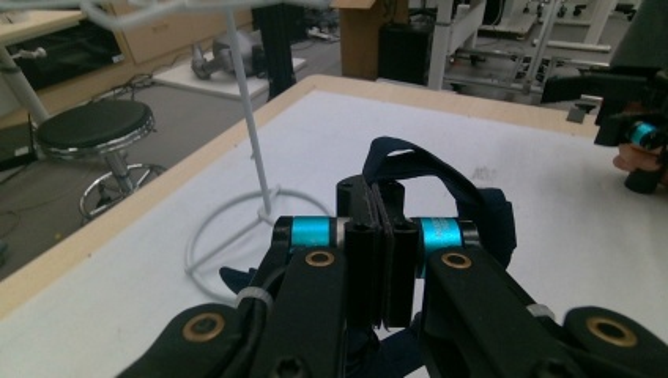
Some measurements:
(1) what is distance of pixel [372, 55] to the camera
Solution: Approximately 215.9 centimetres.
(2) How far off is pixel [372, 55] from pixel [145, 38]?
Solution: Roughly 166.8 centimetres in a straight line.
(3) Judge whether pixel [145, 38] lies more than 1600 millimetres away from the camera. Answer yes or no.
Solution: Yes
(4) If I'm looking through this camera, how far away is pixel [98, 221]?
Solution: 37.3 centimetres or so.
